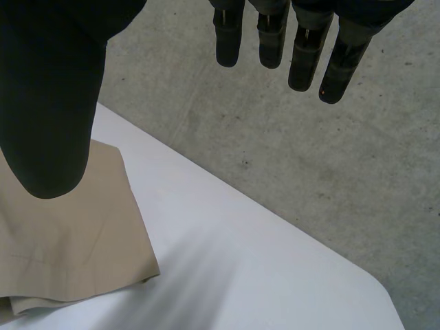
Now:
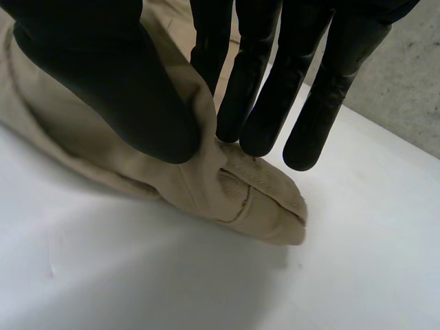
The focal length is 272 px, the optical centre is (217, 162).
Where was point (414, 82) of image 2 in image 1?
[228, 142]
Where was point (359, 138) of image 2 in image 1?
[189, 191]
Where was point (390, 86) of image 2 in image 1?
[214, 144]
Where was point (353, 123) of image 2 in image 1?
[188, 176]
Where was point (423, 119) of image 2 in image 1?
[236, 169]
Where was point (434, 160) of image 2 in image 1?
[244, 199]
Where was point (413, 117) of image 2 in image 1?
[230, 167]
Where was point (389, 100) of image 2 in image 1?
[214, 154]
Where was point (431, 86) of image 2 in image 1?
[238, 146]
